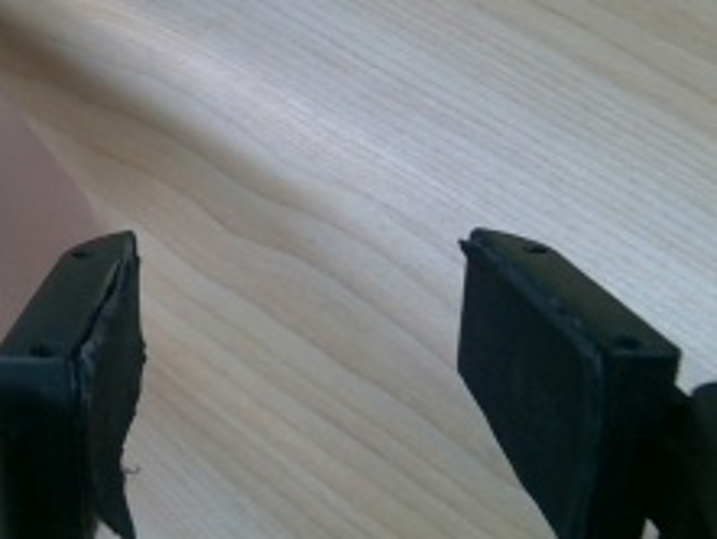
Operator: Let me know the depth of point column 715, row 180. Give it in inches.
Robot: Estimated at 8.4 in.
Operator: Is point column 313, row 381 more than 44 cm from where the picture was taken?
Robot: Nope.
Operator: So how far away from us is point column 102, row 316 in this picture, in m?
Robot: I'd say 0.078 m.
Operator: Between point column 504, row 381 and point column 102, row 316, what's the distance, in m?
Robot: approx 0.052 m
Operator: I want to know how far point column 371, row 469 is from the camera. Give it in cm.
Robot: Close to 18.9 cm.
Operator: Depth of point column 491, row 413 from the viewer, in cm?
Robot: 10.2 cm.
